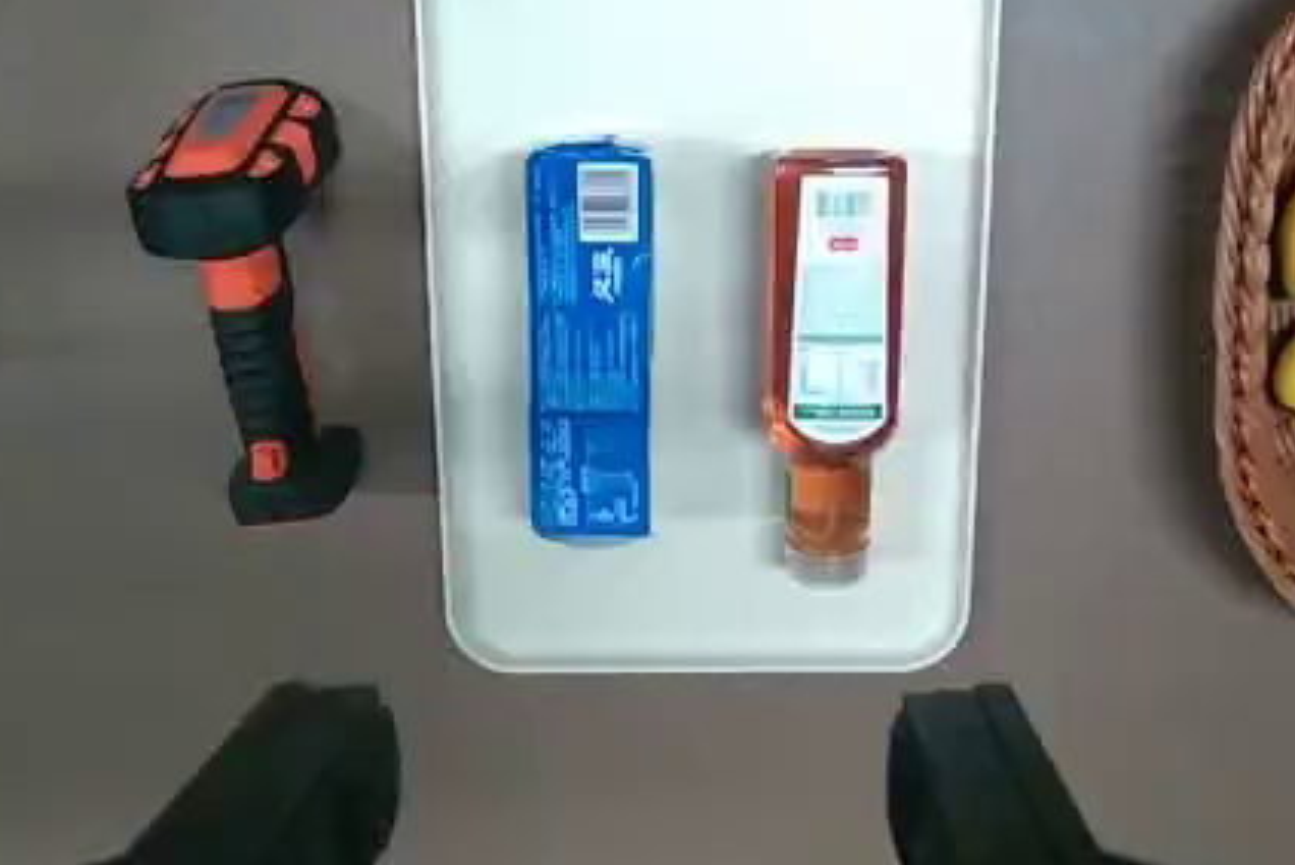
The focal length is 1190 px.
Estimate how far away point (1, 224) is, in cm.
56.3
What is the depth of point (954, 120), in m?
0.552
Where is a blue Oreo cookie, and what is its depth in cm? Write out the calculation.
Location: (594, 340)
Opposite edges: (589, 145), (589, 536)
Size in the image = 536 − 145 = 391 px
Real size ≈ 17.5 cm
Depth = focal length × real size / size in the image = 1190 × 17.5 / 391 = 53.3 cm
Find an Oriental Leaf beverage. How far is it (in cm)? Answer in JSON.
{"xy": [838, 334], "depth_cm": 51.3}
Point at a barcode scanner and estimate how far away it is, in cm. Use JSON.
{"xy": [245, 282], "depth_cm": 48.8}
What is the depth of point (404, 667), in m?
0.614
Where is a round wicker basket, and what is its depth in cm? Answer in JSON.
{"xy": [1262, 236], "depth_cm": 50.7}
